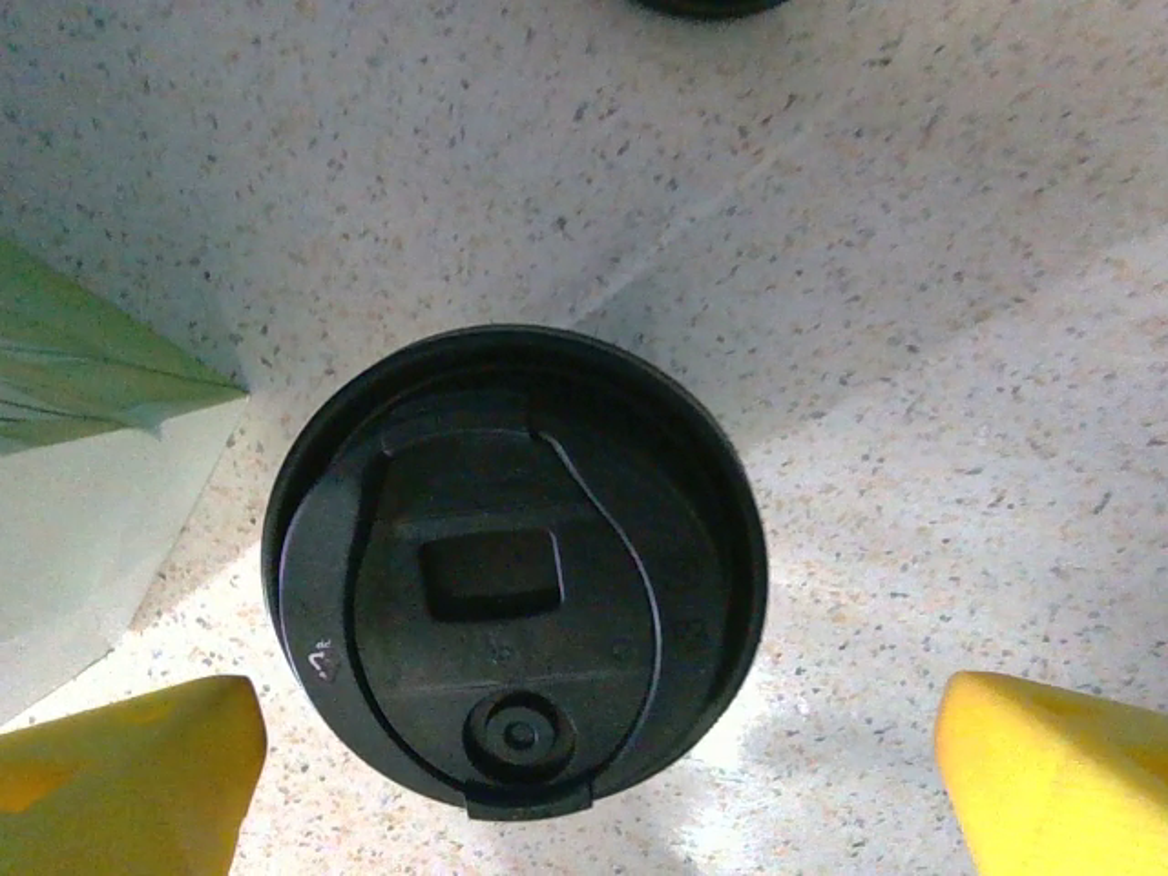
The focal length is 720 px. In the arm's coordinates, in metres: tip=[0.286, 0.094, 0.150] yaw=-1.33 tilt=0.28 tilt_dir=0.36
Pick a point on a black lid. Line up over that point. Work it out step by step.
Black lid: pixel (517, 555)
Spot straight below the gripper: (601, 642)
Error right in the picture ≈ -0.013 m
Error up in the picture ≈ 0.014 m
Picture right, in the arm's axes = (cos(yaw), sin(yaw)) = (cos(-1.33), sin(-1.33)) = (0.238, -0.971)
Picture up, in the arm's axes = (-sin(yaw), cos(yaw)) = (0.971, 0.238)
Move = error right · picture right + error up · picture up = -0.013 · (0.238, -0.971) + 0.014 · (0.971, 0.238) = (0.011, 0.016) m
Target = tip + move = (0.286, 0.094) + (0.011, 0.016) = (0.297, 0.110) m
Distance to move = √(0.011² + 0.016²) = 0.019 m
Lined up to begin with (within 0.02 m)? 0.019 < 0.02, so yes
